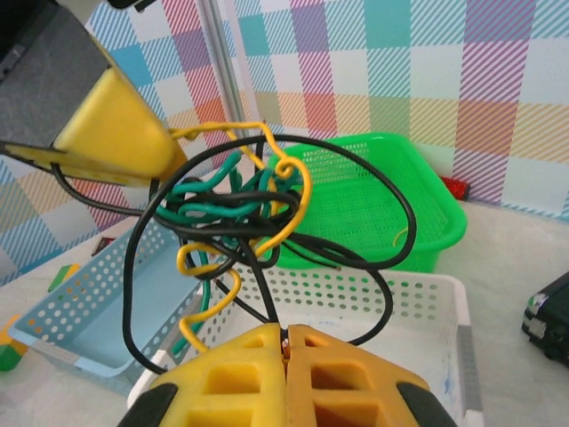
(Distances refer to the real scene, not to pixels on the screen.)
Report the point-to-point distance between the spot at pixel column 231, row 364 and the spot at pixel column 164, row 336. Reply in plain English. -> Straight line: 36.2 centimeters.
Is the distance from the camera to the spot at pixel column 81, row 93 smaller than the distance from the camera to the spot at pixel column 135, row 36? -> yes
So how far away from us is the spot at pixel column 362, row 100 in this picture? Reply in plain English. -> Approximately 71.6 centimeters.
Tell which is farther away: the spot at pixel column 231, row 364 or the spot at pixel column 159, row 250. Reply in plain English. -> Farther: the spot at pixel column 159, row 250
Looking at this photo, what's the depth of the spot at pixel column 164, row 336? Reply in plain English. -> That's 39.5 centimeters.
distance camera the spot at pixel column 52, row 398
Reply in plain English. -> About 43.6 centimeters from the camera.
